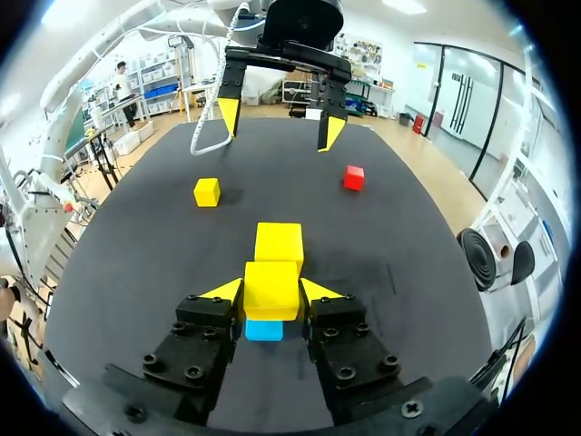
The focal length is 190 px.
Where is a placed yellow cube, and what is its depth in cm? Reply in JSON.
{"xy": [279, 240], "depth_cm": 12.2}
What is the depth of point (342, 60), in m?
0.149
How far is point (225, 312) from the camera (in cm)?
6.6
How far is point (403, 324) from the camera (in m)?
0.147
